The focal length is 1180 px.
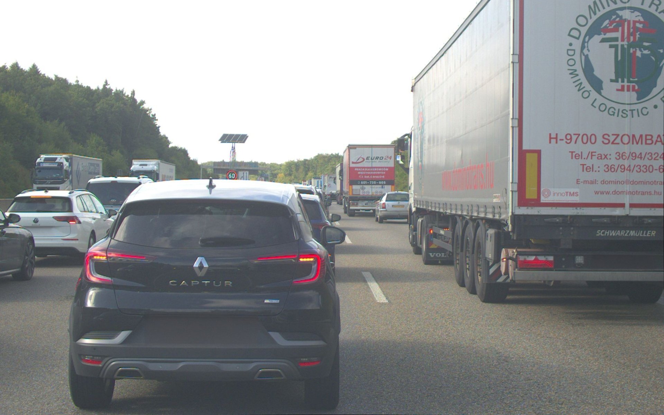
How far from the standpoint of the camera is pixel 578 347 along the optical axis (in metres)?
11.5

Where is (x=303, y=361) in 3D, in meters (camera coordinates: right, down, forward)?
(-0.16, 0.96, 7.25)

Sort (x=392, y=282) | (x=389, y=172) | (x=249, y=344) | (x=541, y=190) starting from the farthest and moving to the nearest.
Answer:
(x=389, y=172)
(x=392, y=282)
(x=541, y=190)
(x=249, y=344)

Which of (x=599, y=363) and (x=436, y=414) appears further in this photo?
(x=599, y=363)

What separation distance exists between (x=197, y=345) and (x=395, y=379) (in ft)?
8.09

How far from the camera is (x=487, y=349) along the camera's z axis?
1167 centimetres

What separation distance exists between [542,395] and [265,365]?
2.58 m

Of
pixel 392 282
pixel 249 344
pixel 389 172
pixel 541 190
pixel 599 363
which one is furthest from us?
pixel 389 172

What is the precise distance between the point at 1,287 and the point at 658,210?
9.89 metres

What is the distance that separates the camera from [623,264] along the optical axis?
508 inches

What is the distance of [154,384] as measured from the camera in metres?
7.26

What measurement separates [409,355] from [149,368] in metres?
3.98

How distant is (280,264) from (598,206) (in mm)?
6140

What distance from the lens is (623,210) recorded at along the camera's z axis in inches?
497

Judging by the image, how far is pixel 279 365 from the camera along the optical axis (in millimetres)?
7265

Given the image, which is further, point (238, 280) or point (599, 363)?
point (599, 363)

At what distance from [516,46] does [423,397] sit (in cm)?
538

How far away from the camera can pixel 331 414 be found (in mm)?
7590

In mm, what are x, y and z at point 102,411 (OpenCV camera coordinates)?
(-1470, 1340, 7665)

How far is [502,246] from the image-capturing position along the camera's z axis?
14.5 m

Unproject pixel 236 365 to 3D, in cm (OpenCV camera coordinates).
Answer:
(-57, 98, 721)

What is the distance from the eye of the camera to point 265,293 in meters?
7.30

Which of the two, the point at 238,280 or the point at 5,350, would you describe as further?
the point at 5,350
